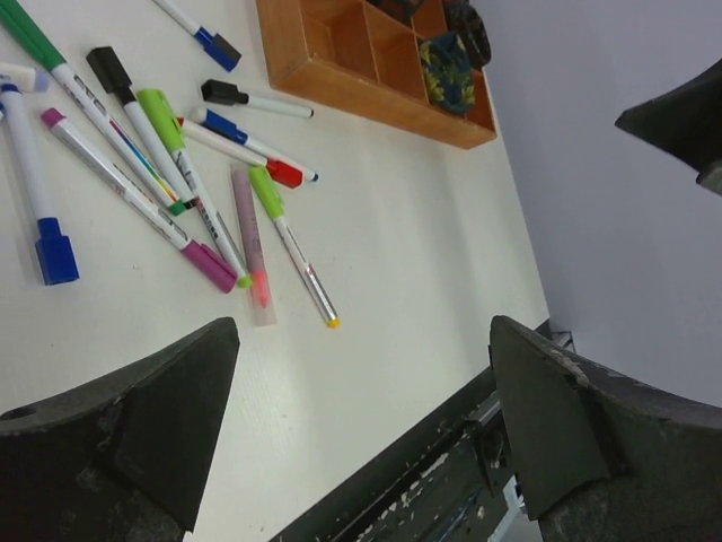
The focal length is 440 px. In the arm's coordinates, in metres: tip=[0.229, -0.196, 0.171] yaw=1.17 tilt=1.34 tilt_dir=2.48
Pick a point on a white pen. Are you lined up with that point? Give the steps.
White pen: at (201, 256)
Going straight down, the gripper lands at: (156, 369)
Offset right in the picture: about 0.013 m
Offset up in the picture: about 0.070 m
Picture right, in the arm's axes = (cos(yaw), sin(yaw)) = (cos(1.17), sin(1.17)) = (0.390, 0.921)
Picture up, in the arm's axes = (-sin(yaw), cos(yaw)) = (-0.921, 0.390)
Move = offset right * picture right + offset up * picture up = 0.013 * (0.390, 0.921) + 0.070 * (-0.921, 0.390) = (-0.059, 0.039) m
Target = tip + move = (0.229, -0.196) + (-0.059, 0.039) = (0.170, -0.157) m
Distance to move = sqrt((-0.059)^2 + 0.039^2) = 0.071 m
Lined up (within 0.02 m)? 0.071 >= 0.02, so no
